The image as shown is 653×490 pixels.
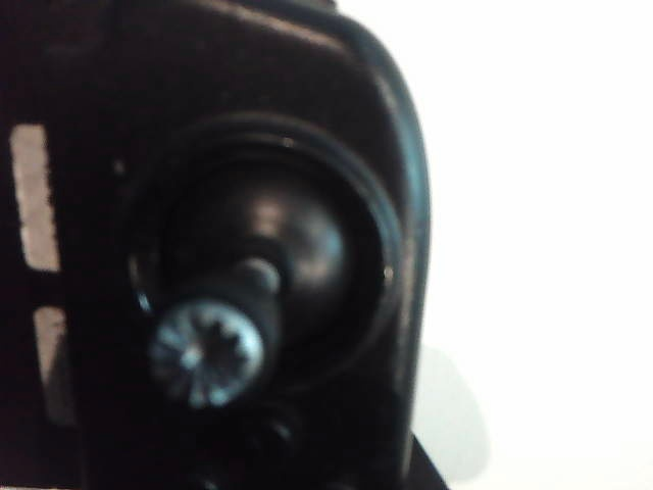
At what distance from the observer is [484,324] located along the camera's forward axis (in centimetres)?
9.7

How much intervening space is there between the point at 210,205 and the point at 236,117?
11 millimetres

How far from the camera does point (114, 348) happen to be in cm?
6.2

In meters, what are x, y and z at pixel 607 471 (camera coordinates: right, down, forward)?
(0.065, 0.053, 0.109)

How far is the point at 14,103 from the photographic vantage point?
56 mm

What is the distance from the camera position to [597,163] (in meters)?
0.088

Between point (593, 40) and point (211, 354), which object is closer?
point (211, 354)

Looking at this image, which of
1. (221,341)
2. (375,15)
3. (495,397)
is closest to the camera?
(221,341)

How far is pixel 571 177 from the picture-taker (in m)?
0.089

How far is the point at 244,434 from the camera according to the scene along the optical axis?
6.0 cm

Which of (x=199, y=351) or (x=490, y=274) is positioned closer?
(x=199, y=351)

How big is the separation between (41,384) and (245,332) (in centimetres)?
3.9

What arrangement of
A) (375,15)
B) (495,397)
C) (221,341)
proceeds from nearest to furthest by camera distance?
(221,341) < (375,15) < (495,397)

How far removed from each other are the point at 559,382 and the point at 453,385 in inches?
0.92

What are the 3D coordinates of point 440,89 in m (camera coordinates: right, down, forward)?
(0.019, -0.027, 0.083)

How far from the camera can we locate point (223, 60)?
5.2 centimetres

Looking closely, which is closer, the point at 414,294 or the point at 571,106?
the point at 414,294

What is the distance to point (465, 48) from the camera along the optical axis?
80mm

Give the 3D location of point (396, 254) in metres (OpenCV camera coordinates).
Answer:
(0.007, 0.001, 0.053)

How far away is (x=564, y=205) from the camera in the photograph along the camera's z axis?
0.090 metres

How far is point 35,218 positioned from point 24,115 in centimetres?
1.3

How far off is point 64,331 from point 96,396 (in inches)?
0.40
